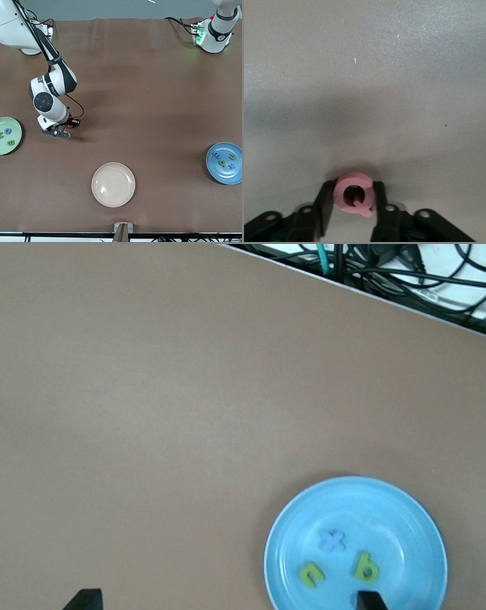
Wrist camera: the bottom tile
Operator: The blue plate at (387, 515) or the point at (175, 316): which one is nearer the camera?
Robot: The blue plate at (387, 515).
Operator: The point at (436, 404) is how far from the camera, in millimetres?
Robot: Roughly 495 mm.
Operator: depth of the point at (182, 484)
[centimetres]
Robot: Roughly 52.8 cm.
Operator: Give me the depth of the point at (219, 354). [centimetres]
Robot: Roughly 54.0 cm.
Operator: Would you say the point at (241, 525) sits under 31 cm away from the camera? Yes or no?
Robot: No.
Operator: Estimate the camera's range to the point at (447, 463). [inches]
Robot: Roughly 19.1 in.
